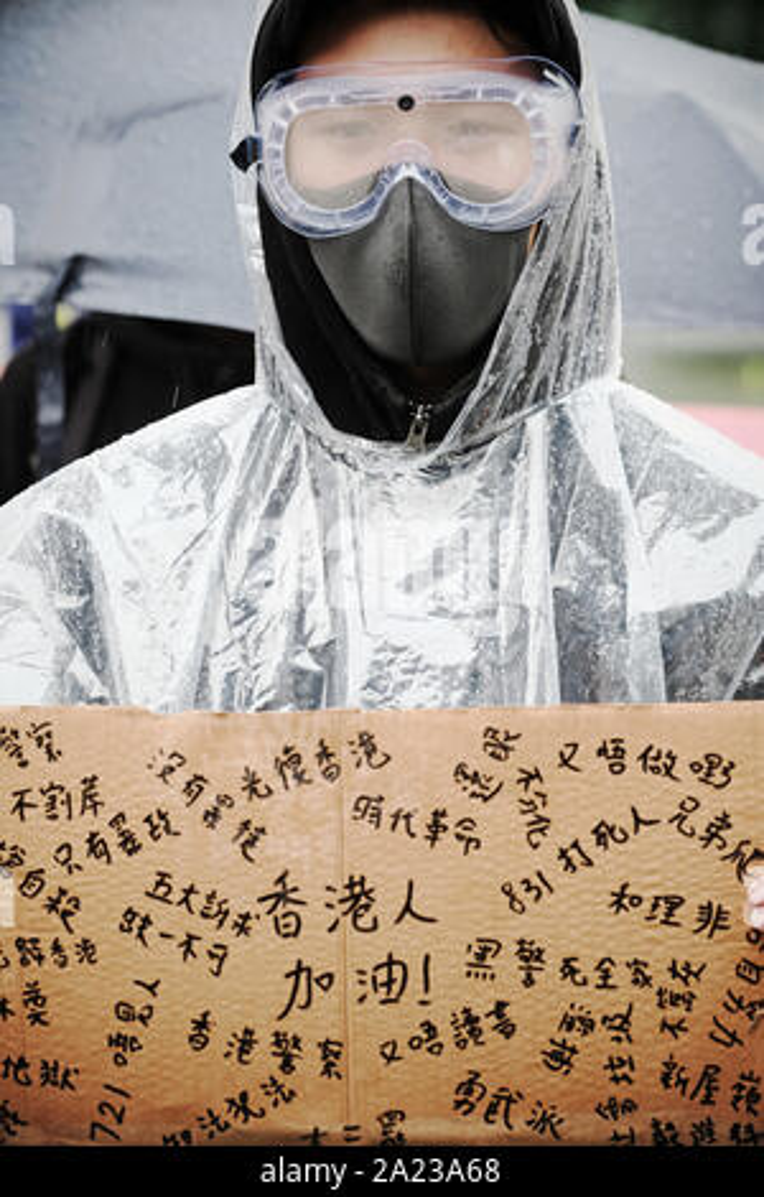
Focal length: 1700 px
What is the depth value of the clear safety goggles seen at (418, 138)? Report lengths in millimetres.
~891 mm.
Tell me the distance from the viewpoint to the black face mask seen at (421, 278). Report lengths in millimetres.
~890 mm.
Could you tell me whether the black face mask seen at (421, 278) would fit into a gap 50 mm wide?
No.
How long is the clear safety goggles seen at (418, 138) in actual size? Report lengths in millimetres.
~181 mm.
